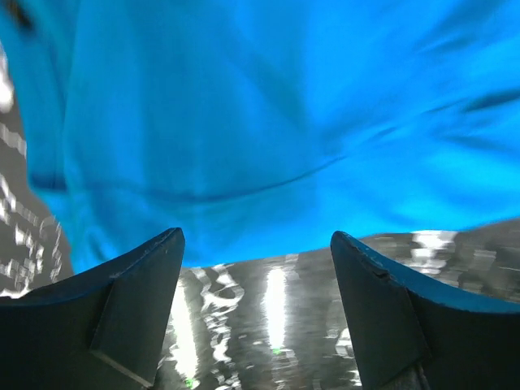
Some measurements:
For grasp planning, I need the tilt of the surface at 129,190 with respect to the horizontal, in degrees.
3
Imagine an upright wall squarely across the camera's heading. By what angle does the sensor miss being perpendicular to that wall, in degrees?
27
